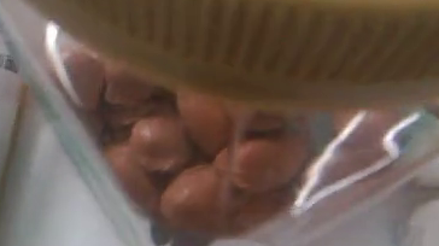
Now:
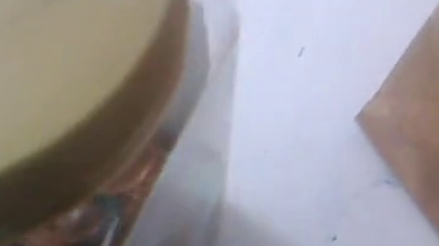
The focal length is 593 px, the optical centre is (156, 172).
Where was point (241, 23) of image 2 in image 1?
out of view
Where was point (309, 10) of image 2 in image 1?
out of view
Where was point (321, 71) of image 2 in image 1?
out of view
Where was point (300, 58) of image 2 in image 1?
out of view
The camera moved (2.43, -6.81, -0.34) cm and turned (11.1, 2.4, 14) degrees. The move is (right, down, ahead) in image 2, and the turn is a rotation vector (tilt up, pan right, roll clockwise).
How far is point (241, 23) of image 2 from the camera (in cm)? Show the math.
Match in image 1: out of view, so can't triangulate
Estimated depth ≈ 27.3 cm
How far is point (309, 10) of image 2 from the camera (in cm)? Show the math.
Match in image 1: out of view, so can't triangulate
Estimated depth ≈ 27.3 cm
